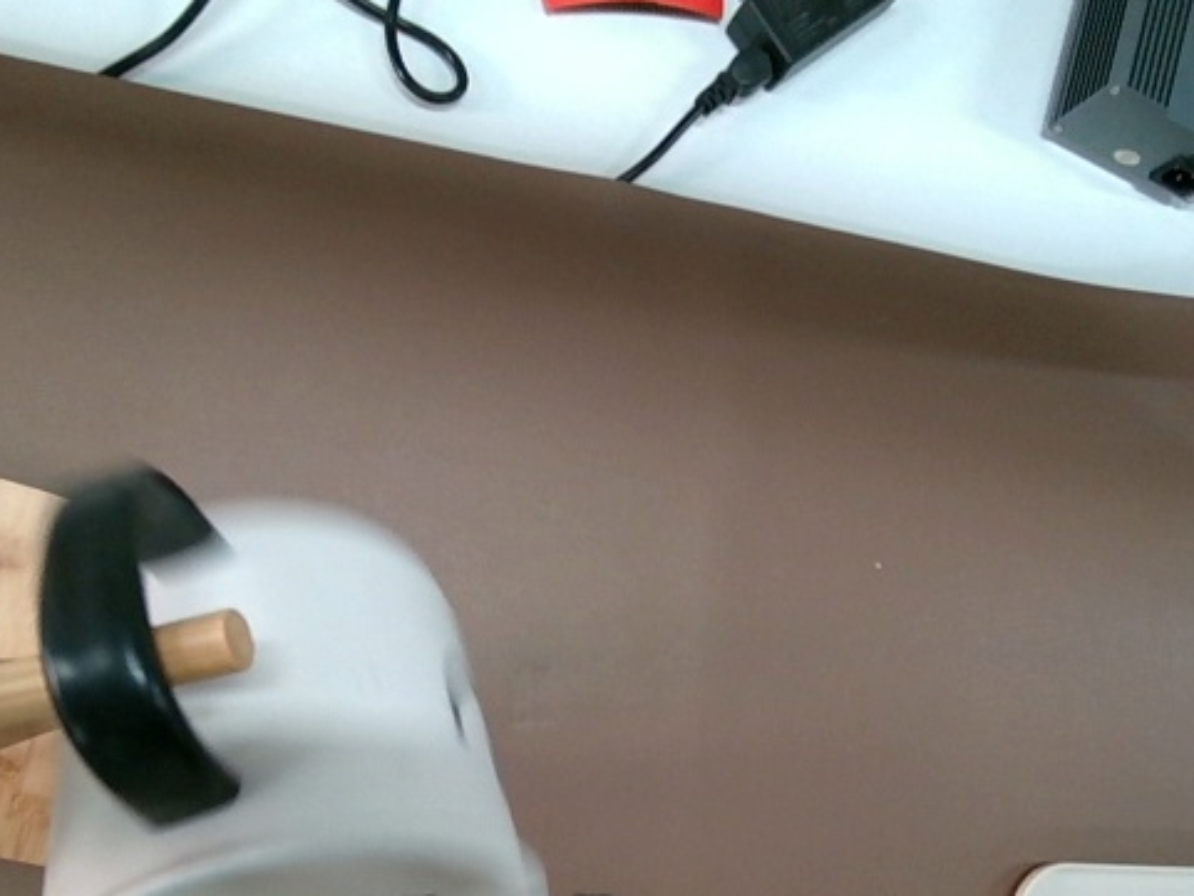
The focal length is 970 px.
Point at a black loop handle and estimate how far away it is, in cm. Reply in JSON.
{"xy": [122, 716], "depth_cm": 12.4}
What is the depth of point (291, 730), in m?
0.16
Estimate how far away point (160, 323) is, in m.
0.46
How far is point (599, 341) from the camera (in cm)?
51.6
